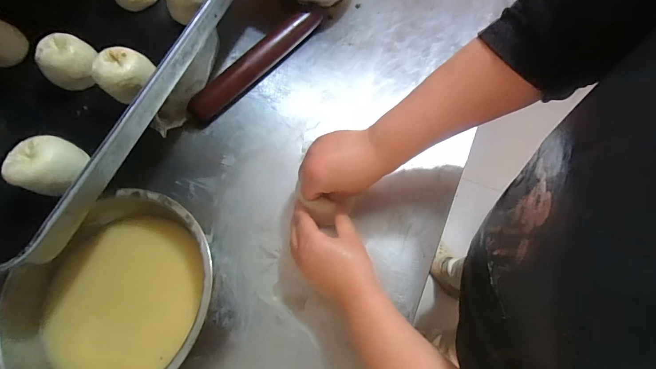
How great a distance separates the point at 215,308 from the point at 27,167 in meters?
0.240

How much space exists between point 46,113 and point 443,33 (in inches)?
23.71

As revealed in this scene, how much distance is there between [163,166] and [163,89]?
137 millimetres

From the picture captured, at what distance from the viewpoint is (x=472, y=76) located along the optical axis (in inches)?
12.05

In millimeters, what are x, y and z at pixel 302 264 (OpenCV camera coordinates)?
(-28, 87, 362)

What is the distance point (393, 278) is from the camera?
40.1 centimetres

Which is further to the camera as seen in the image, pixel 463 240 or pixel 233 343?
pixel 463 240

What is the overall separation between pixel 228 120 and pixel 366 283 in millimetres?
323

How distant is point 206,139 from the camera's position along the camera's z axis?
0.496 meters

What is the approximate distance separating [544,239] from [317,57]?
1.431 feet

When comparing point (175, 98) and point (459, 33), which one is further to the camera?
point (459, 33)

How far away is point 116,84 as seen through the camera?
361 millimetres

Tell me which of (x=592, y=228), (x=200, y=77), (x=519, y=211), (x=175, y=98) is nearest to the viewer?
(x=592, y=228)

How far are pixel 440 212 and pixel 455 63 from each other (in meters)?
0.193

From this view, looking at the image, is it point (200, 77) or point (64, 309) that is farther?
point (200, 77)

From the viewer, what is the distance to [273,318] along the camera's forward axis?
39.0 centimetres

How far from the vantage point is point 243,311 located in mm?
400

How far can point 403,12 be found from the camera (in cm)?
57.6

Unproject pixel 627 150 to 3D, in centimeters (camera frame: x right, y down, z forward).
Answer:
(16.2, -1.8, 18.2)

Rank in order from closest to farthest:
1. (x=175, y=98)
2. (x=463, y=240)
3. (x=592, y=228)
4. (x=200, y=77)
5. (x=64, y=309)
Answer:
1. (x=592, y=228)
2. (x=64, y=309)
3. (x=175, y=98)
4. (x=200, y=77)
5. (x=463, y=240)

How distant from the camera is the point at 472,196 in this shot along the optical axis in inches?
46.20

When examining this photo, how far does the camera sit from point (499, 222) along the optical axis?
0.332 m

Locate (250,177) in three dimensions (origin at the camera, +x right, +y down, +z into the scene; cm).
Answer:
(-10.7, -1.0, 46.8)
